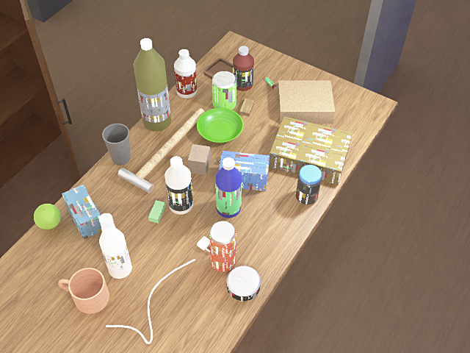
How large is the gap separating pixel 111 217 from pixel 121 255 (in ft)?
0.430

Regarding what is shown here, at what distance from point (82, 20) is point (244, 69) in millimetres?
1929

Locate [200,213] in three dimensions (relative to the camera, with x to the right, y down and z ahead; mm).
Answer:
(-96, 102, 1680)

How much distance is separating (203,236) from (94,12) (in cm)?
233.6

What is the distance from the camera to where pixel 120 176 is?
1.741m

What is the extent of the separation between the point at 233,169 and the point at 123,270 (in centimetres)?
37.5

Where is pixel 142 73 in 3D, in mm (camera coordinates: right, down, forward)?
(-254, -284, 1679)

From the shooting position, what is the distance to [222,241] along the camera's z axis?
4.766ft

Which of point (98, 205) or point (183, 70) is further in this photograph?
point (183, 70)

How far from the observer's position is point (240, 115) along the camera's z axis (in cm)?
190.6

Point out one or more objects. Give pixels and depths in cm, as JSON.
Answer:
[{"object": "can", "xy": [224, 90], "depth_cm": 183.5}]

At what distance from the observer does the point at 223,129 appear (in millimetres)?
1866

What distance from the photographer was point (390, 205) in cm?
272.8

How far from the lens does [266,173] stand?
65.72 inches

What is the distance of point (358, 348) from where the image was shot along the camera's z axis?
2322 mm

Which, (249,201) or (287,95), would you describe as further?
(287,95)

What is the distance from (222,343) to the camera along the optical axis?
1.454 metres
